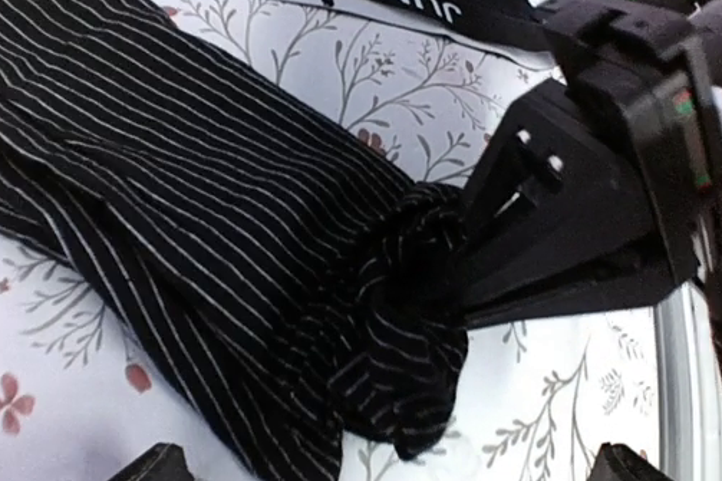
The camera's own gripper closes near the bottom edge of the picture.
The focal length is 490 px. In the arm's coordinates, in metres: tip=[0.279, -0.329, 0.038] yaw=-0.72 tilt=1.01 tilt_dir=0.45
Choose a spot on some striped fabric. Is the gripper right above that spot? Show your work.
Striped fabric: pixel (257, 244)
Spot straight below the gripper: (320, 470)
Gap right in the image ≈ -0.024 m
Gap up in the image ≈ 0.060 m
Image right, in the arm's axes = (cos(yaw), sin(yaw)) = (cos(-0.72), sin(-0.72)) = (0.752, -0.659)
Image up, in the arm's axes = (-sin(yaw), cos(yaw)) = (0.659, 0.752)
Move = gap right * image right + gap up * image up = -0.024 * (0.752, -0.659) + 0.060 * (0.659, 0.752) = (0.021, 0.061) m
New position = tip + move = (0.279, -0.329) + (0.021, 0.061) = (0.300, -0.268) m
Length of the move = sqrt(0.021^2 + 0.061^2) = 0.065 m
Lined up (within 0.02 m)? 0.065 >= 0.02, so no
